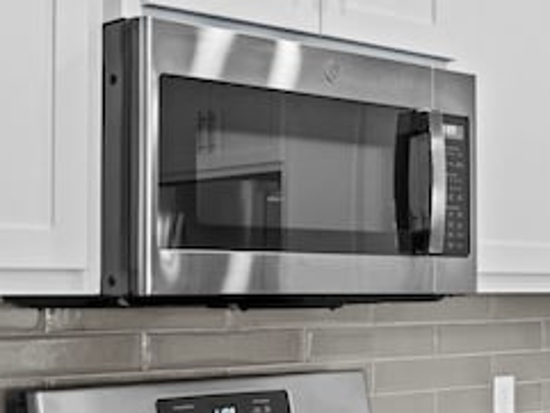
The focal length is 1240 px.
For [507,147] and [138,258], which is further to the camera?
[507,147]

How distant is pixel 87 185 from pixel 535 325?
1511 millimetres

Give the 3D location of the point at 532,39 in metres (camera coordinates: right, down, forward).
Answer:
(0.52, -0.34, 2.54)

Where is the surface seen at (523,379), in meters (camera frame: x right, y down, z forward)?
(0.59, 0.41, 2.92)

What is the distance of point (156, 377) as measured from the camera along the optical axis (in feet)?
7.19

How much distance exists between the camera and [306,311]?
2.46 meters

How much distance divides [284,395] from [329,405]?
0.11m

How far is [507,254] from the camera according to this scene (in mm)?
2436

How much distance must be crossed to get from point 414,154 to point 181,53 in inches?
19.4

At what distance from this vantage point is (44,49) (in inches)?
68.4

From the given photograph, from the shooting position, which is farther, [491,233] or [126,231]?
[491,233]

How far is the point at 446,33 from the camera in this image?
219 cm

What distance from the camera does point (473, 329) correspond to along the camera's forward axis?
9.19 feet

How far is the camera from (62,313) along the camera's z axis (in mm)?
2079

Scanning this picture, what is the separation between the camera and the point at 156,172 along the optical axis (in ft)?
5.74

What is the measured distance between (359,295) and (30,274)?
57 centimetres

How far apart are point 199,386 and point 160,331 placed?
0.41 feet

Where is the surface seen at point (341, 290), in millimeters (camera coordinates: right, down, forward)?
(105, 134, 1964)

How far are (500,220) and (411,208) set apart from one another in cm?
42

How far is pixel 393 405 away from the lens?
261 cm

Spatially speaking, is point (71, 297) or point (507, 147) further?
point (507, 147)
